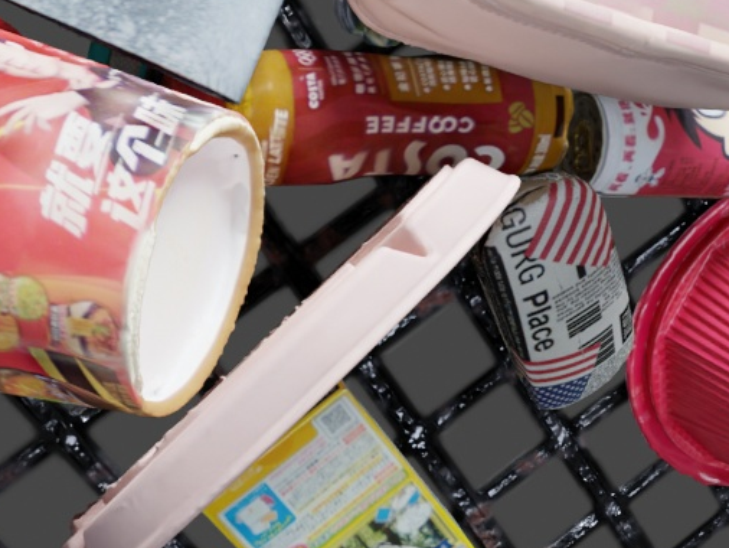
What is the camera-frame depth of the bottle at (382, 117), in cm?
56.3
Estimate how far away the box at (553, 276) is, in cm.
62.8
